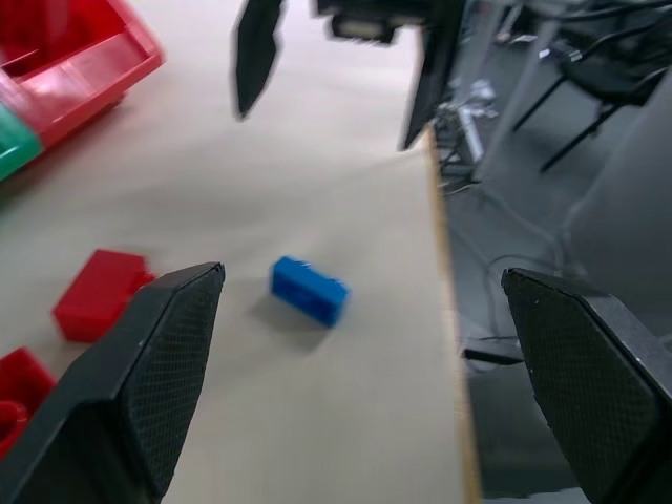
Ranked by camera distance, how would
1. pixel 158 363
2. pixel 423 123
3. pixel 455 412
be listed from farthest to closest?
pixel 423 123
pixel 455 412
pixel 158 363

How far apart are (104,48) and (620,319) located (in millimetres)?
294

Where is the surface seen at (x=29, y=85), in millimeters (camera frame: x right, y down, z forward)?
(-151, -83, 204)

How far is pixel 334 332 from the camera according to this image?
0.174m

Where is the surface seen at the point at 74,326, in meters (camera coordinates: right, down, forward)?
(-0.095, 0.027, 0.150)

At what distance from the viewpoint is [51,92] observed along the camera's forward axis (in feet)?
0.695

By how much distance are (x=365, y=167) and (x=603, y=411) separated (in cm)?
21.7

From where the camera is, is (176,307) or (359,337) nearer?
(176,307)

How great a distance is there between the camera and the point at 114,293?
156 mm

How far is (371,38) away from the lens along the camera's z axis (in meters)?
0.209

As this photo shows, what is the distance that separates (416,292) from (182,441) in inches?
5.50

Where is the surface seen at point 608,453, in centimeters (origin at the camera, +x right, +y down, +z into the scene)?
(4.3, 3.2, 6.4)

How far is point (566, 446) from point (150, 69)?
310mm

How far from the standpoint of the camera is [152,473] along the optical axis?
0.062 meters

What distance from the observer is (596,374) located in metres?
0.067

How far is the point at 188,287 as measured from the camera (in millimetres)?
79

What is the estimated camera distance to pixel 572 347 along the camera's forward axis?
0.074 meters

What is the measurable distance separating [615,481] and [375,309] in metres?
0.125

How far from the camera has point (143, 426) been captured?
6.0cm

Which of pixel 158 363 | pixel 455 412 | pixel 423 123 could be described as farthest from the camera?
pixel 423 123

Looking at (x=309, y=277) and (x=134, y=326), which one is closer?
(x=134, y=326)
